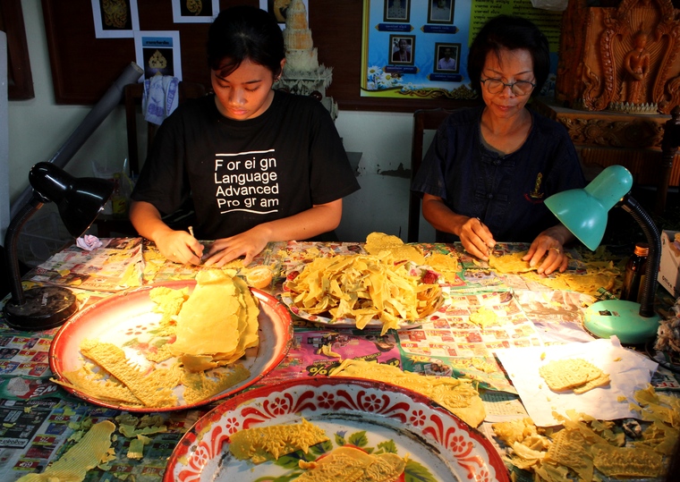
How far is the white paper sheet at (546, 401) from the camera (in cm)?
125.5
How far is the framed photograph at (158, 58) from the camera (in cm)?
336.9
